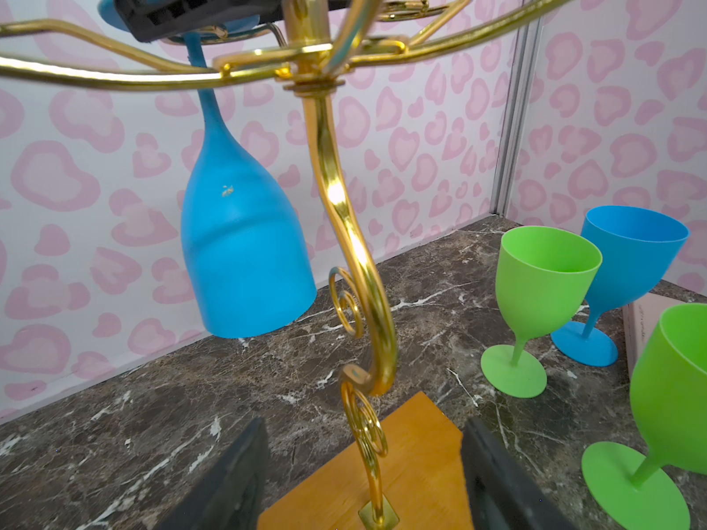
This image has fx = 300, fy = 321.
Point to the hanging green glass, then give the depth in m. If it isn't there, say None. None
What's the camera depth reading for the spot at x=512, y=154? 0.691 m
Judging by depth only, is the spot at x=71, y=203 nearer to the viewer than the spot at x=229, y=247? Reply YES or NO. NO
